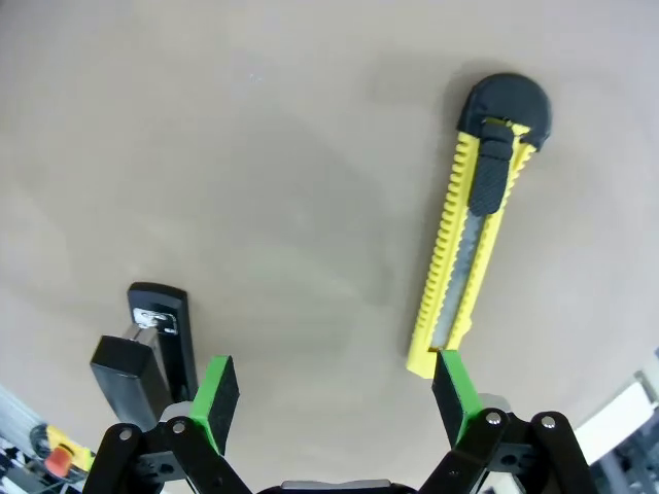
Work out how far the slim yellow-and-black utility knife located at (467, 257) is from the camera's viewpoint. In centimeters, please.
15.4cm
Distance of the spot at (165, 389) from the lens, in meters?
0.163m
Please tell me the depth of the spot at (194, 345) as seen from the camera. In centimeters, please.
19.1cm
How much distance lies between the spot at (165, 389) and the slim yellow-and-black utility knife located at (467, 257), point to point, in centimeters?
15.5cm
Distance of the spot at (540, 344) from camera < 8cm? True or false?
false
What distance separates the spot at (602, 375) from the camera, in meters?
0.192m
